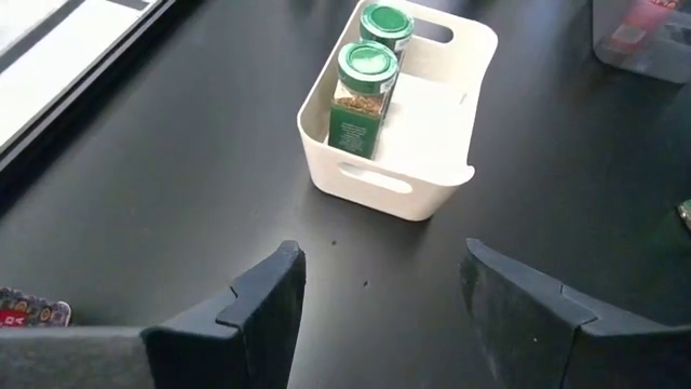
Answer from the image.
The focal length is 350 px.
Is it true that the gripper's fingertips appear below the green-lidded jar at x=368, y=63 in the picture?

yes

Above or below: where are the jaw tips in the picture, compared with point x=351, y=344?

above

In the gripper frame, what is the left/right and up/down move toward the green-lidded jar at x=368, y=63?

right by 0.4 centimetres, up by 6.1 centimetres

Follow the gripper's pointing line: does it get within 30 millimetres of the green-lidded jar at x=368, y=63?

no

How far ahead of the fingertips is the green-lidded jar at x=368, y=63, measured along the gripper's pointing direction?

17.6 centimetres

